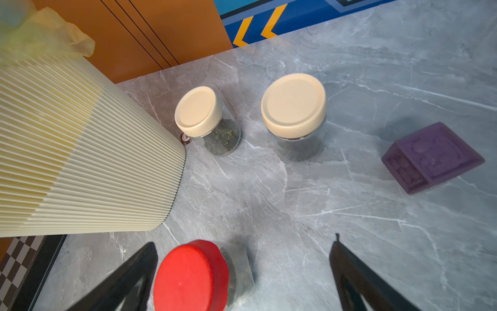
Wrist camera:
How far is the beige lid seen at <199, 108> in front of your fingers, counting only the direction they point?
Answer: 22.0 centimetres
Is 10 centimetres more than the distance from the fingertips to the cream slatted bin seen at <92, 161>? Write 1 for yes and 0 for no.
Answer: 0
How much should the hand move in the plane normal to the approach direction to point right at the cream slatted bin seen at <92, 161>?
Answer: 19.6 centimetres to the left, 2.2 centimetres down
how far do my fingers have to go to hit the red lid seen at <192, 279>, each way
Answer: 4.8 centimetres to the left, 8.2 centimetres down, 3.2 centimetres forward
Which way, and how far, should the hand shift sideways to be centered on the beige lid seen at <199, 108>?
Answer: 7.4 centimetres to the left
